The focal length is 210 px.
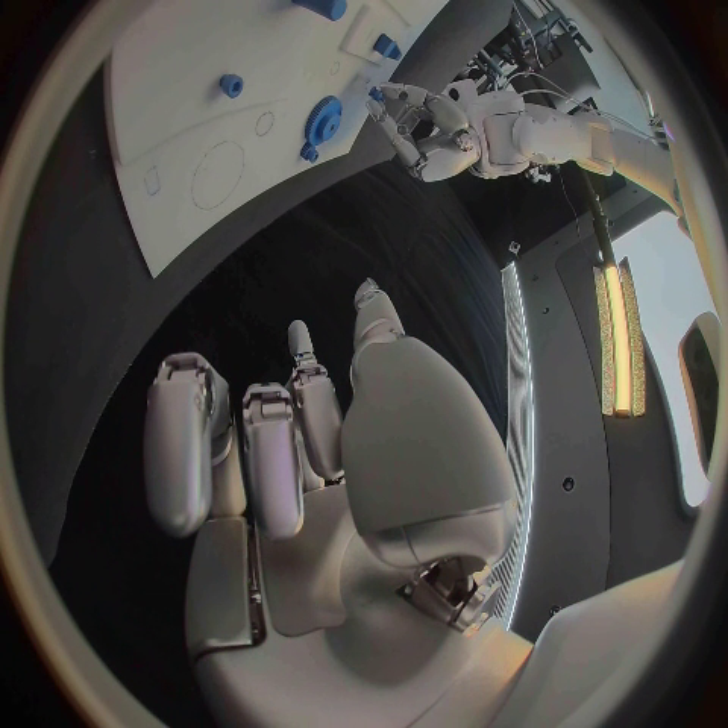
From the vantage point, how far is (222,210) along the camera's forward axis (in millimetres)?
179

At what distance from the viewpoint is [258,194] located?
0.222m

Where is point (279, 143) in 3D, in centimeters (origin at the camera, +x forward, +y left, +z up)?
(17.5, 9.2, 20.7)

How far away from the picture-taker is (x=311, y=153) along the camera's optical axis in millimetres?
222

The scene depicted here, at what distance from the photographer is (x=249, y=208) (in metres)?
0.226

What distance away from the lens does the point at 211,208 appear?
0.161 m

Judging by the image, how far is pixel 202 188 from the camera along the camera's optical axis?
13.1 cm

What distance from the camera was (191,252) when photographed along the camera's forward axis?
0.578 ft

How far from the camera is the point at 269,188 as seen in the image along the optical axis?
9.18 inches

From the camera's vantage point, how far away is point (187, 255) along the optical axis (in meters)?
0.171
